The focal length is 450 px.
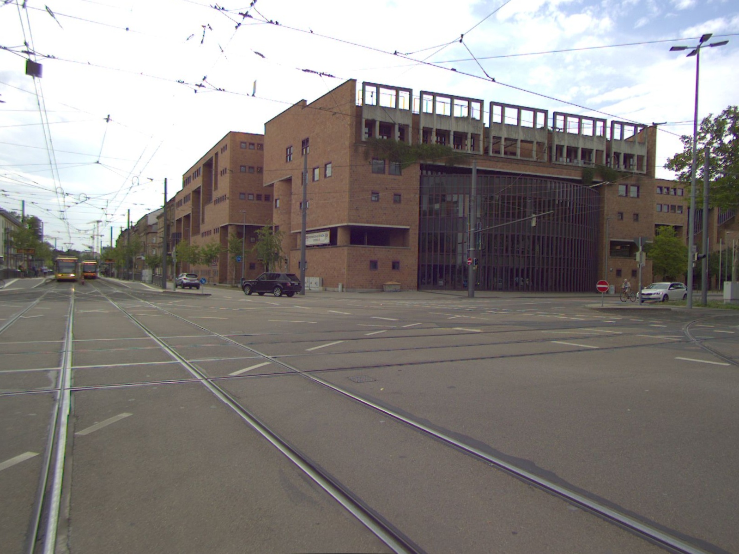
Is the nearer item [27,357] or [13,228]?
[27,357]

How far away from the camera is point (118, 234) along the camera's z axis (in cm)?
6298

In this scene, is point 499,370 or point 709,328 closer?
point 499,370

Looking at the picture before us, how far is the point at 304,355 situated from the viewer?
8367 millimetres

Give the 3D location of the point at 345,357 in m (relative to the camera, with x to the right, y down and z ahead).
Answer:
(-0.46, 1.42, 8.38)

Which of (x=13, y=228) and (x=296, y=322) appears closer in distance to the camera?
(x=296, y=322)

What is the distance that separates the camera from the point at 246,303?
21.1 m

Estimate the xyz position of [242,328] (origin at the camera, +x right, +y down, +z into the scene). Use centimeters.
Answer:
(-347, 135, 1224)

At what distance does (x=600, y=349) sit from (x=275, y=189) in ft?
170

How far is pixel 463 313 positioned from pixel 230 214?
53061 millimetres

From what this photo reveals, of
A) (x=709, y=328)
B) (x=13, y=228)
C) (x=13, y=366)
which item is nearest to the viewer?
(x=13, y=366)

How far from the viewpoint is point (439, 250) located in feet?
156

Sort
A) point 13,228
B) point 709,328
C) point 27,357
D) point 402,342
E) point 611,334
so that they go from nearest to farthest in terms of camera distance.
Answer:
1. point 27,357
2. point 402,342
3. point 611,334
4. point 709,328
5. point 13,228

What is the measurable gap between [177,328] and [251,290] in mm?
22549

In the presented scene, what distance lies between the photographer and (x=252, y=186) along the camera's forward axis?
65.8 meters

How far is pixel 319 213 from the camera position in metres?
48.5

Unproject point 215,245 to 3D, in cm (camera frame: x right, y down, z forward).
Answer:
(-2166, -428, 6262)

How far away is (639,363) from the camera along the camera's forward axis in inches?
337

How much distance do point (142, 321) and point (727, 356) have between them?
1443cm

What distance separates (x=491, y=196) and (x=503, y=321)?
3415cm

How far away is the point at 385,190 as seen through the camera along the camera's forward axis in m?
46.2

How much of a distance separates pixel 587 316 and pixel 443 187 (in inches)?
1217

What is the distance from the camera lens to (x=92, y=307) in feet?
56.7
